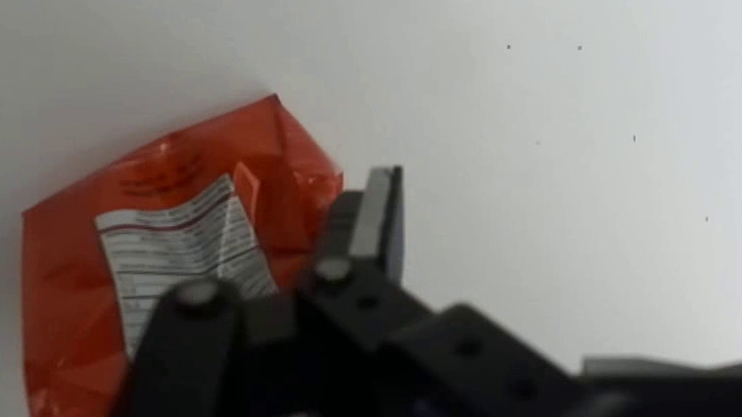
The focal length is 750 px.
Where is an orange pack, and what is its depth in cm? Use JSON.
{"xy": [205, 204], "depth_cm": 25.2}
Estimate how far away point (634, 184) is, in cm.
35.2
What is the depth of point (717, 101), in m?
0.35
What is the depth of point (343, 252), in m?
0.12
